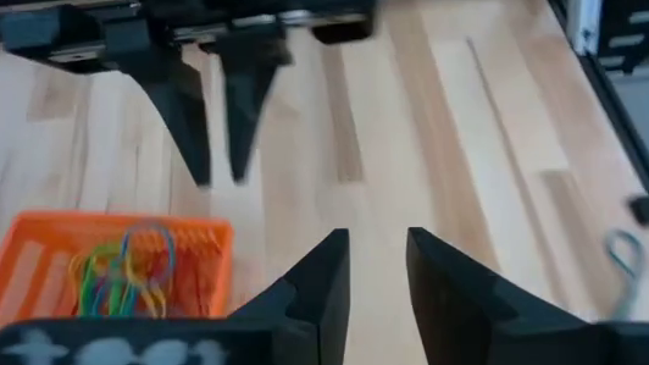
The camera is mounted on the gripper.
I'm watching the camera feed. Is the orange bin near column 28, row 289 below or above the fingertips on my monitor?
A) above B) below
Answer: B) below
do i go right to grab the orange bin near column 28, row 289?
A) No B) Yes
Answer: A) No
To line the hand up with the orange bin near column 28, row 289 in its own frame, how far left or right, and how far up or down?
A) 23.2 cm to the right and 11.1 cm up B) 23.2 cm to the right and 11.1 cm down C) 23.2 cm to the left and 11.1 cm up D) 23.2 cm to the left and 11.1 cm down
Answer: D) 23.2 cm to the left and 11.1 cm down
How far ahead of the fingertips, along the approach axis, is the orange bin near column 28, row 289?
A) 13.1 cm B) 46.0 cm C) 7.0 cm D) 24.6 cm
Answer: A) 13.1 cm
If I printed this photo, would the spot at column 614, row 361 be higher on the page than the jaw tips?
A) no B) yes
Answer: A) no
